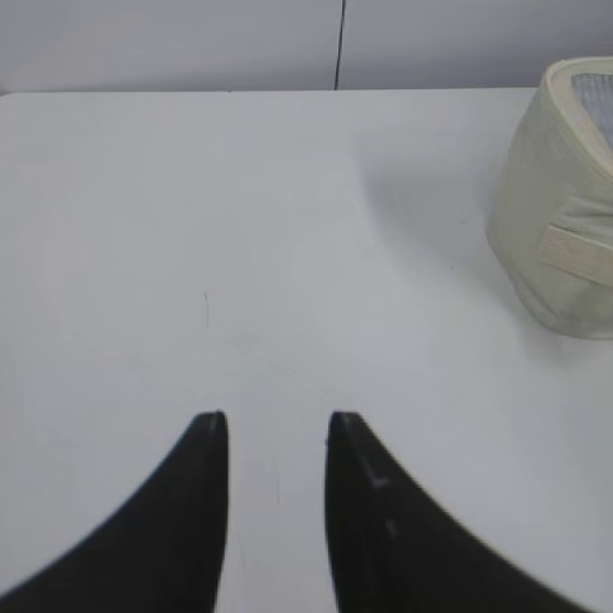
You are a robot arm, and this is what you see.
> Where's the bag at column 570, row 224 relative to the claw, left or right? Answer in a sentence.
The side of the gripper that the bag at column 570, row 224 is on is the right.
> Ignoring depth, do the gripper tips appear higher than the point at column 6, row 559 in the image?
Yes.
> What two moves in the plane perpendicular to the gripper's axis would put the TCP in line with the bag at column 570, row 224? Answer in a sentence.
Aligning the claw with the bag at column 570, row 224 in the end effector's frame takes 20.2 cm right and 4.2 cm down.
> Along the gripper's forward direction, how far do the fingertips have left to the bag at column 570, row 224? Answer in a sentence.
To be level with the bag at column 570, row 224, the gripper must still advance 31.3 cm.
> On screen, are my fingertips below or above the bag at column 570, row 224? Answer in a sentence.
In the camera image, the fingertips are below the bag at column 570, row 224.
